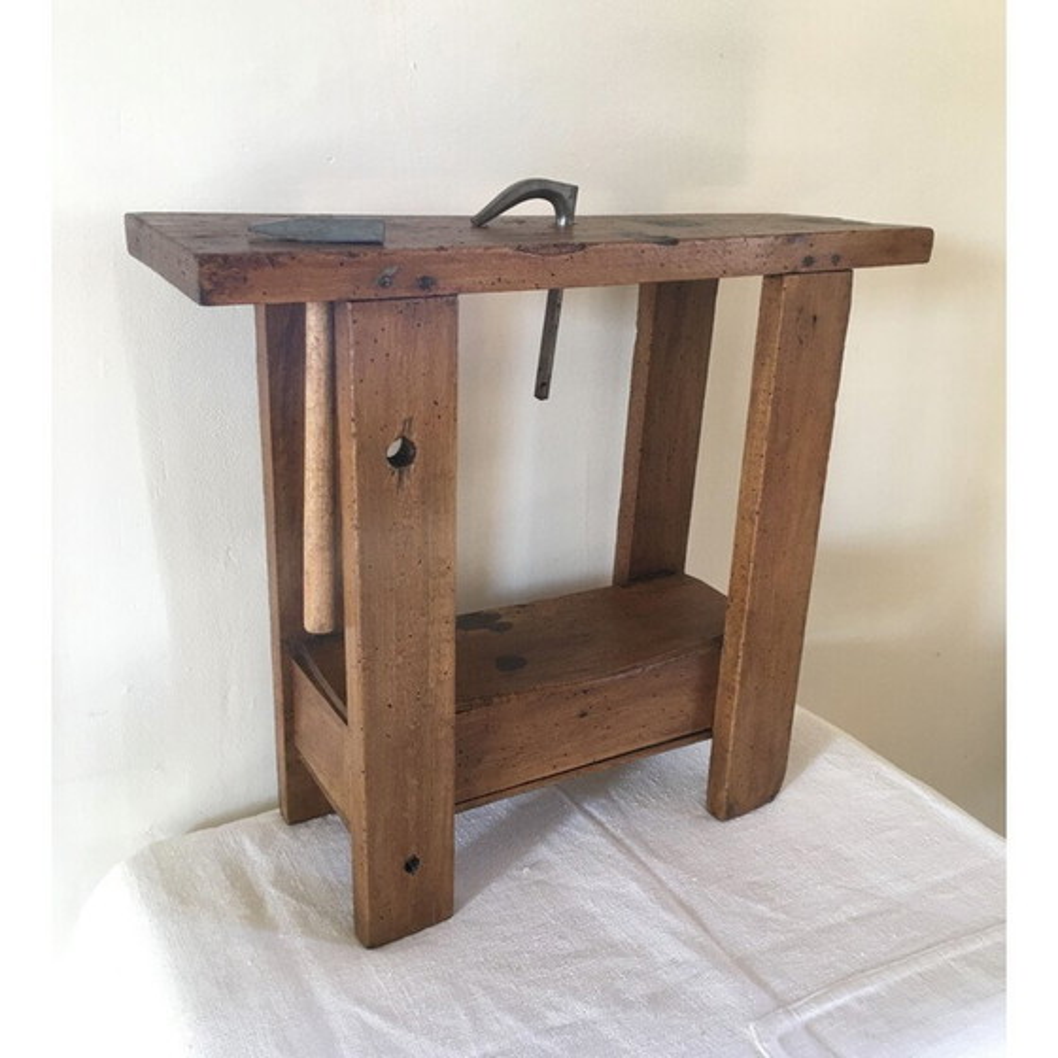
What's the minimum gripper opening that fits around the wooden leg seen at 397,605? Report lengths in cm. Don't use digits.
Seven centimetres
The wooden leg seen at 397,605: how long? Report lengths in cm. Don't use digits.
Forty-two centimetres
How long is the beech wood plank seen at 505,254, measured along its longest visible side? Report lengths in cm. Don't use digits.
Fifty-one centimetres
